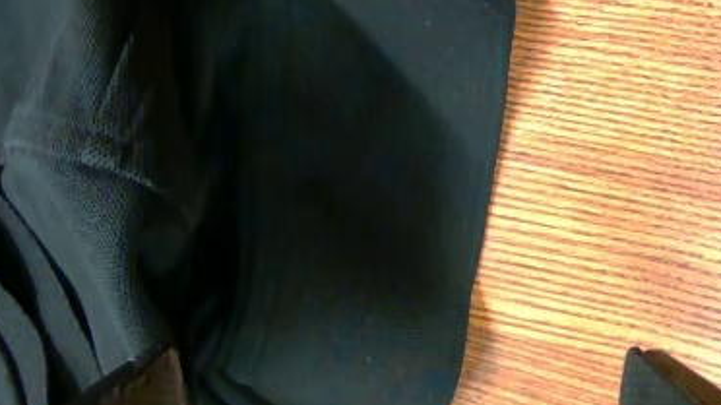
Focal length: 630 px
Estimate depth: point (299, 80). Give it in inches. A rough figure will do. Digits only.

6

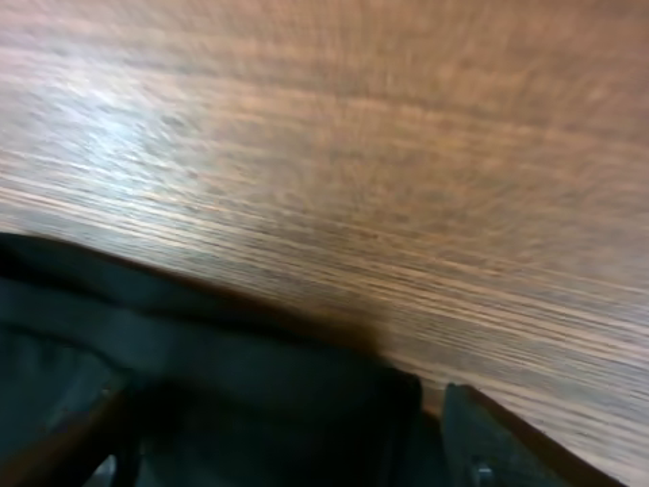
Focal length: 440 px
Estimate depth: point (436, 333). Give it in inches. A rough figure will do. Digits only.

5

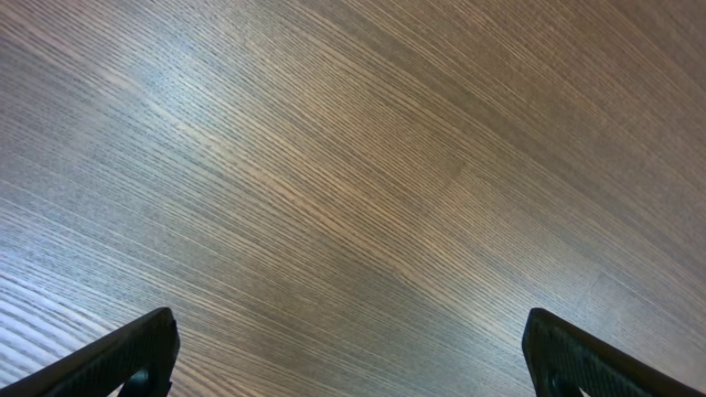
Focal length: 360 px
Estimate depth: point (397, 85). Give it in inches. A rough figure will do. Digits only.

10

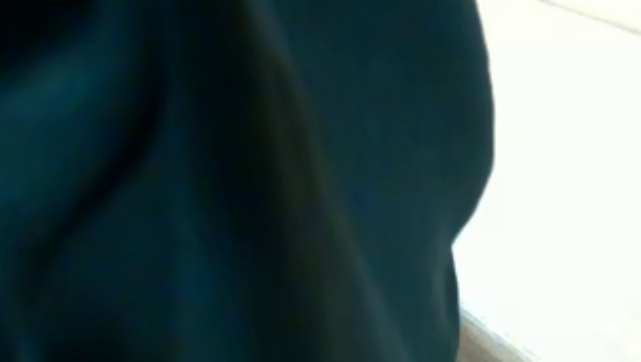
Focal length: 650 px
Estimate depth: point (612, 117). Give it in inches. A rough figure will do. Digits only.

19

